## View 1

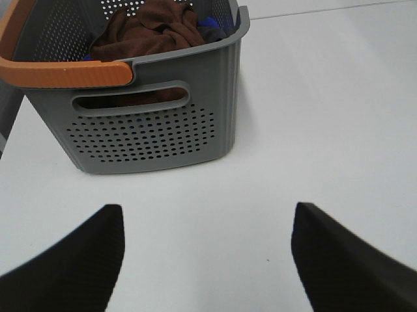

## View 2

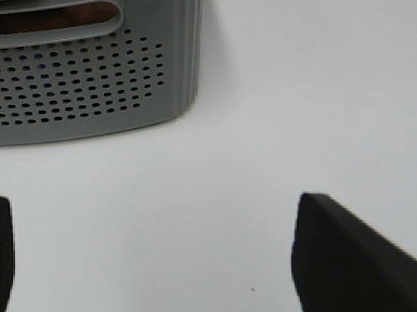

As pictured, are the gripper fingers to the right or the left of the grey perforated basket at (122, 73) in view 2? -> right
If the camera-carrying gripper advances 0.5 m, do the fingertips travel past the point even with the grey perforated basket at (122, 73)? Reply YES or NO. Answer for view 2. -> YES
